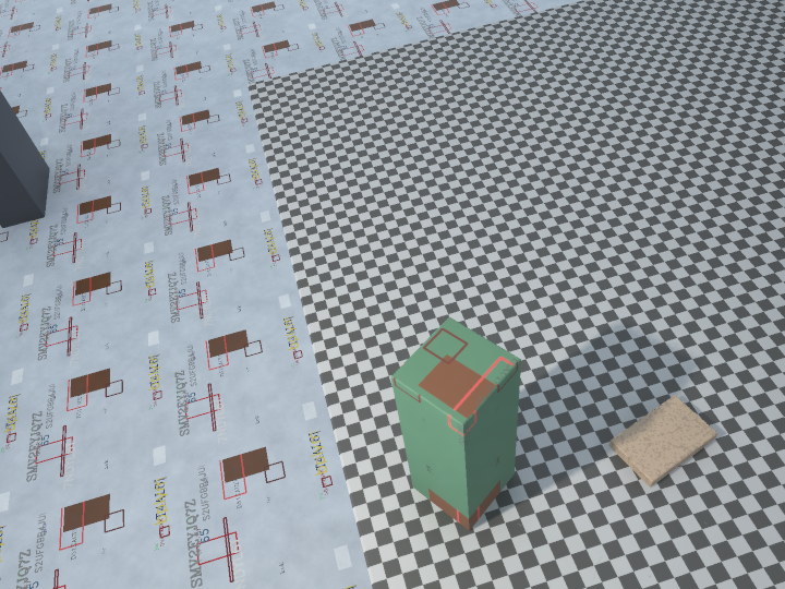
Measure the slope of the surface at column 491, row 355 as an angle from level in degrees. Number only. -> 0
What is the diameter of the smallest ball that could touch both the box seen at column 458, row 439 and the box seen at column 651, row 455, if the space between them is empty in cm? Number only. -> 8.1
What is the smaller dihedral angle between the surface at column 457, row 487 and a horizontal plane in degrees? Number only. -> 90
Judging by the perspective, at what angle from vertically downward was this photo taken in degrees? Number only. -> 41
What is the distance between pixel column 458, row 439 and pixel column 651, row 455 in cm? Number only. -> 20.3
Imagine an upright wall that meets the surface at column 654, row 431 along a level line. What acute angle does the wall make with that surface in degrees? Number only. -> 90
